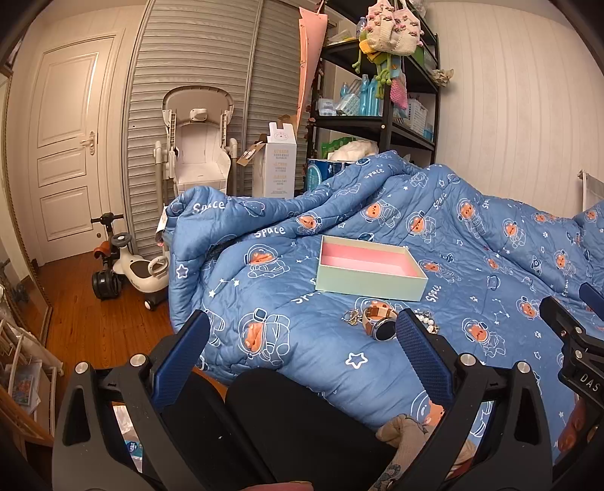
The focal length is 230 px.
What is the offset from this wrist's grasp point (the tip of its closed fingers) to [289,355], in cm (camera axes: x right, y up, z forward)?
(-1.5, -11.2, 15.2)

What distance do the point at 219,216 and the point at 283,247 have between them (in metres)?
0.15

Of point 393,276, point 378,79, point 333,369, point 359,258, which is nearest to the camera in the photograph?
point 333,369

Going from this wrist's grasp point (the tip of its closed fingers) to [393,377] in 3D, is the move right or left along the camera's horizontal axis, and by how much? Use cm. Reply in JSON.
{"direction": "right", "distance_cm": 10.9}

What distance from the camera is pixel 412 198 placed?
2.053 feet

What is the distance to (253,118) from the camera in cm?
157.8

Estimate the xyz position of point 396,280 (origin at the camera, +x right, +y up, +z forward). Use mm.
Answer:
(162, -63, 370)

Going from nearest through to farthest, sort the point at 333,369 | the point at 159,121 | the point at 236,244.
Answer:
the point at 333,369 → the point at 236,244 → the point at 159,121

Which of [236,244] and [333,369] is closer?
[333,369]

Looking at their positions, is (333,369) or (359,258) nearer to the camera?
(333,369)

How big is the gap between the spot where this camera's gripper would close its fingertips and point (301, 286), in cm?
26.9

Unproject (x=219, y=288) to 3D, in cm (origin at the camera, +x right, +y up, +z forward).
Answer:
(-14.7, -8.0, 39.6)

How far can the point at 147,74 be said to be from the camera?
0.93 meters

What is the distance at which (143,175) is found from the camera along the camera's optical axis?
1191 millimetres

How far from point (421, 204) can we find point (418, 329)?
64.4 centimetres

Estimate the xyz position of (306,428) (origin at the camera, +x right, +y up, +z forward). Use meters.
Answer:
(0.006, -0.204, 0.197)

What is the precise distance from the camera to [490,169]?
1095mm

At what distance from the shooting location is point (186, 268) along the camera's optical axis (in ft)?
1.33

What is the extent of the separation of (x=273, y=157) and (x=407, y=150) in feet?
4.07

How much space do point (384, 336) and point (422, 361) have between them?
0.802 feet

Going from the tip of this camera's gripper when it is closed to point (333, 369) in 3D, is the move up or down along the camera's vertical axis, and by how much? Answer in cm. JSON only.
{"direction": "down", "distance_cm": 11.6}

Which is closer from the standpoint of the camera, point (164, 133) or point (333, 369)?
point (333, 369)

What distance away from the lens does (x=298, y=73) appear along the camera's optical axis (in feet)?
5.42

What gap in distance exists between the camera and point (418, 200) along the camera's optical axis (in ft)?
2.06

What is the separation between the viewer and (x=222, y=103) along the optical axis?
1265mm

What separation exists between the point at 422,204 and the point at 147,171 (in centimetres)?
150.9

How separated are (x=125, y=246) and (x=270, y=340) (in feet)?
4.53
